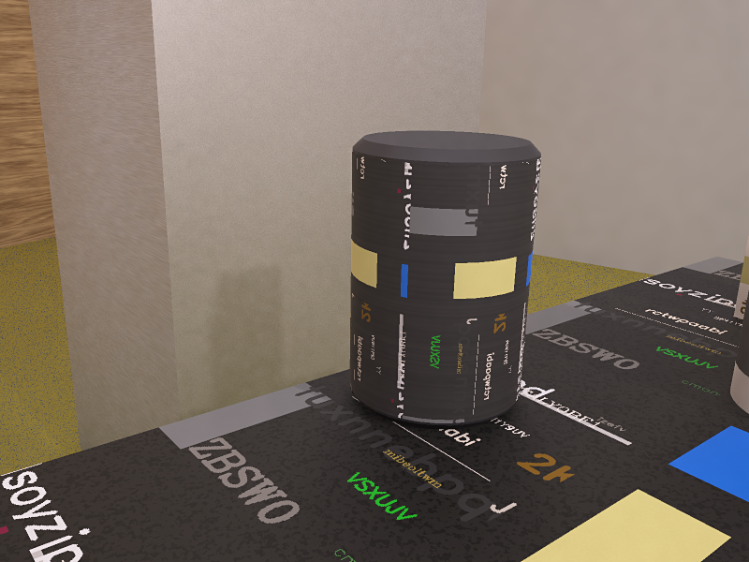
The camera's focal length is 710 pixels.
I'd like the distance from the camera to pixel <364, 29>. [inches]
about 38.2 inches
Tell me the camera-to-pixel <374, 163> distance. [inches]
about 10.2 inches
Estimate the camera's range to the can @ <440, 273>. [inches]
about 10.2 inches
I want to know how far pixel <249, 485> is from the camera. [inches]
about 9.5 inches
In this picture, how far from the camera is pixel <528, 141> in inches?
about 10.9 inches
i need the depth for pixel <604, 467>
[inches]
about 10.1 inches
